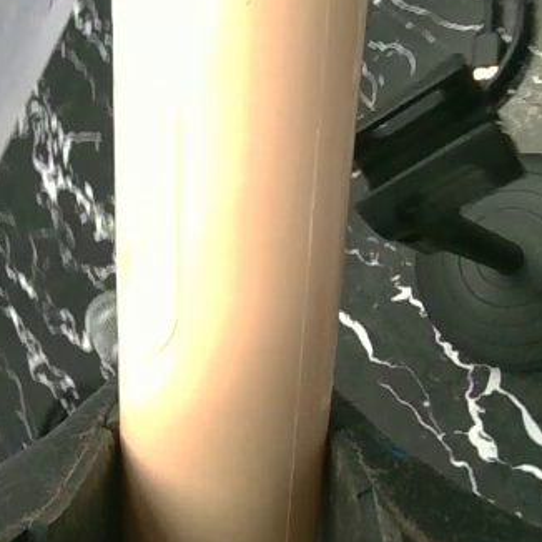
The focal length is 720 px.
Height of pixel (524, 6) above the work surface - 0cm.
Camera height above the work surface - 39cm.
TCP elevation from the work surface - 27cm.
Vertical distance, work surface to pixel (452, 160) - 19cm.
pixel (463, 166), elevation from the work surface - 19cm.
